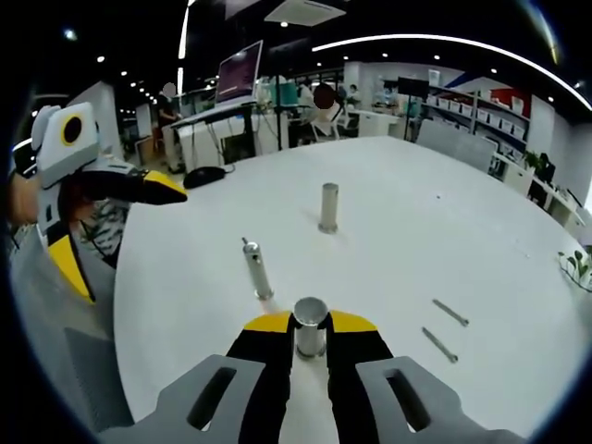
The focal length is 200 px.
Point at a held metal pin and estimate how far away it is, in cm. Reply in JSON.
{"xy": [312, 314], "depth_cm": 10.7}
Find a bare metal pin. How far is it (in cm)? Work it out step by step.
Pixel: (328, 208)
Opposite edges: (327, 232), (329, 182)
Apparent span = sqrt((329 - 327)^2 + (232 - 182)^2) = 50 px
True span ≈ 6.6 cm
Depth = focal length * true span / apparent span = 200 * 6.6 / 50 = 26.4 cm
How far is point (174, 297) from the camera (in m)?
0.17
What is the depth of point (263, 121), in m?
1.81
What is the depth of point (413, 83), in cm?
248.9
